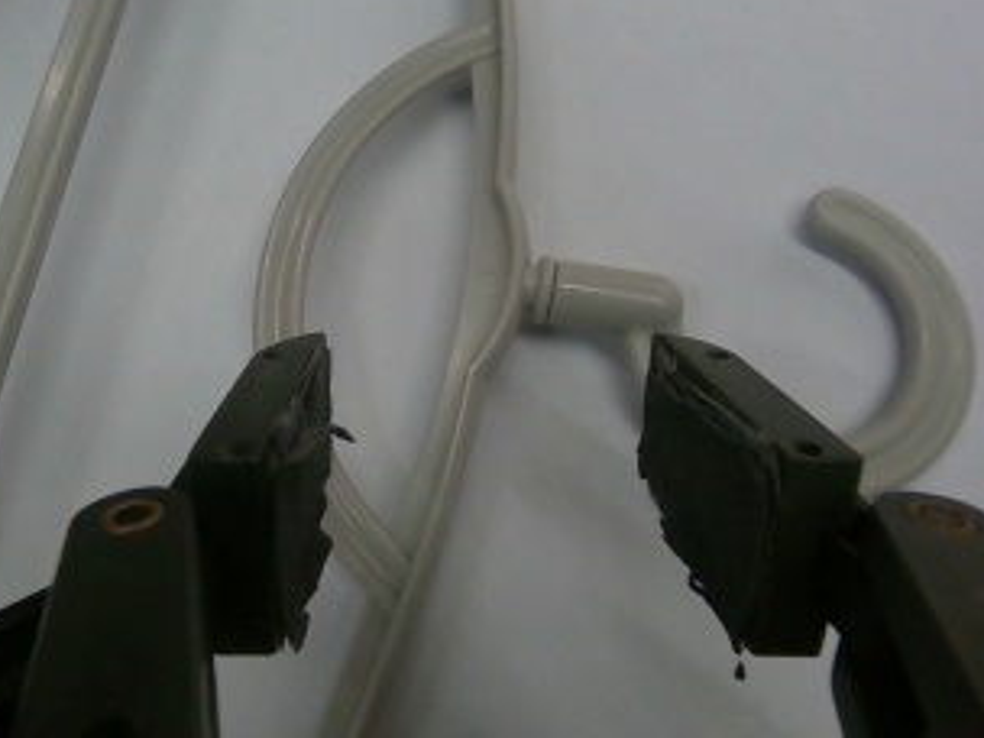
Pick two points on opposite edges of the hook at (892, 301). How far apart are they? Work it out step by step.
Real size ≈ 5.3 cm
Edge pixels: (874, 204), (924, 471)
Apparent size = √((924 − 874)² + (471 − 204)²) = 272 px
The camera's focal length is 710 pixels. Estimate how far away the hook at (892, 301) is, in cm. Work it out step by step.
Depth = focal length × real size / apparent size = 710 × 5.3 / 272 = 13.8 cm
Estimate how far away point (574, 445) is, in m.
0.14
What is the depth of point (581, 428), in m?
0.14
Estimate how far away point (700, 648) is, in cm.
12.5
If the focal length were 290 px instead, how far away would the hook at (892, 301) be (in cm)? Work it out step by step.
Depth = focal length × real size / apparent size = 290 × 5.3 / 272 = 5.7 cm
